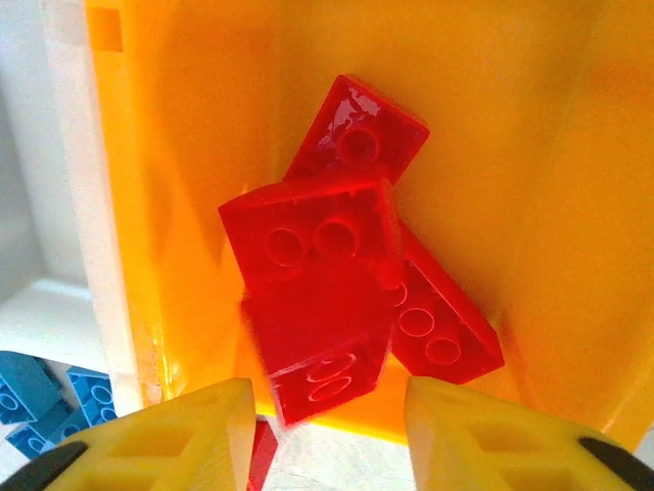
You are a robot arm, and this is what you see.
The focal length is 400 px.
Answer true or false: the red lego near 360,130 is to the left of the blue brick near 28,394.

false

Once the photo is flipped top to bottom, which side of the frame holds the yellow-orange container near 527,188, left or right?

right

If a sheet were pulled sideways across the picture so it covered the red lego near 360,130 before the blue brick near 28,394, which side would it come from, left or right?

right

